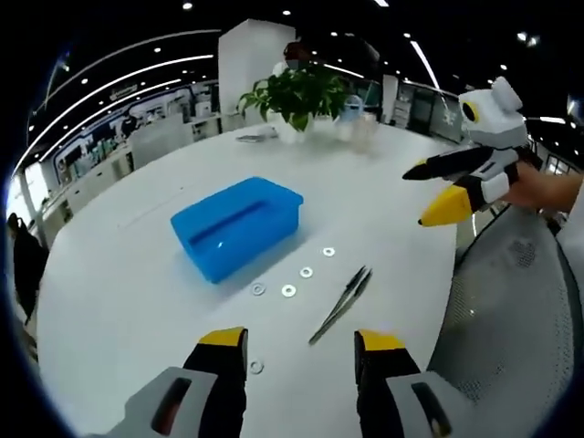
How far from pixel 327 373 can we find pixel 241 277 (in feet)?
0.495

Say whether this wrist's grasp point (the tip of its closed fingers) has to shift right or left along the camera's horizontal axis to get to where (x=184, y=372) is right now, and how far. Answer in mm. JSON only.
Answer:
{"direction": "left", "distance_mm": 50}

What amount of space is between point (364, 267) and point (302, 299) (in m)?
0.092

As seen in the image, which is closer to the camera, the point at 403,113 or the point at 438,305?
the point at 438,305

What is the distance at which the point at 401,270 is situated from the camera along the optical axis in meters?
0.236

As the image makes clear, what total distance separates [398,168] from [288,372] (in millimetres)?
585

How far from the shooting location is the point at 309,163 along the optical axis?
505 millimetres

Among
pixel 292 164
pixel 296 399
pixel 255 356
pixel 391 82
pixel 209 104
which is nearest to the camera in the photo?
pixel 296 399

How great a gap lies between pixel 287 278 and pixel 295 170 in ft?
1.068

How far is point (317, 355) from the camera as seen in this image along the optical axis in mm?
160

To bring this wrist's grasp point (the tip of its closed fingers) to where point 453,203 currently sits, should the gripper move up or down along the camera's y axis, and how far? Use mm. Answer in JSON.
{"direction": "up", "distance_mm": 83}

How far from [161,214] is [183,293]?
23.4 cm

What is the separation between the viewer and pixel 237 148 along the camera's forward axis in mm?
649

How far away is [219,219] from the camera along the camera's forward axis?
0.301 metres

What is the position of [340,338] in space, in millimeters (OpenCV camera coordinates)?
(39, 105, 173)

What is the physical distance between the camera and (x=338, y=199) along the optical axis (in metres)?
0.365

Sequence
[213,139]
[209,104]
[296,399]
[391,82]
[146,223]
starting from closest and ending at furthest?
[296,399], [146,223], [213,139], [209,104], [391,82]

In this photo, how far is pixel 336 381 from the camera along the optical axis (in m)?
0.139

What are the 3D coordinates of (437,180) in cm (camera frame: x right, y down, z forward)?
(42.6, -17.4, 47.8)

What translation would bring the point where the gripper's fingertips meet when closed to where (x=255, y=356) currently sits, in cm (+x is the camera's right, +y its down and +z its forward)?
(-5.0, 6.0, 4.3)

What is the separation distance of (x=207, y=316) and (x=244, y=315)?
45mm

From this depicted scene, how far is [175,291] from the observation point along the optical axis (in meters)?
0.208

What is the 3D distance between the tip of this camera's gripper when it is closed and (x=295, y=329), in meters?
0.077

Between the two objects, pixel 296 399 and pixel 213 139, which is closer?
pixel 296 399

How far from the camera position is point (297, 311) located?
0.197 metres

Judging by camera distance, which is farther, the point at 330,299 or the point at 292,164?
the point at 292,164

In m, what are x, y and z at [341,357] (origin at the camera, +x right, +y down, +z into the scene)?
(0.039, 0.119, 0.158)
